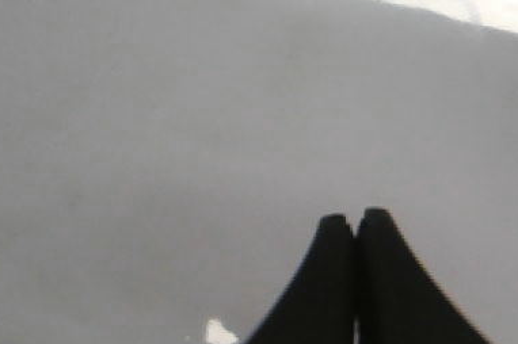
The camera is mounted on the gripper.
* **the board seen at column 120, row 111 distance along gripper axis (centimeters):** 9.0
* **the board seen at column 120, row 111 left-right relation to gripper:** left
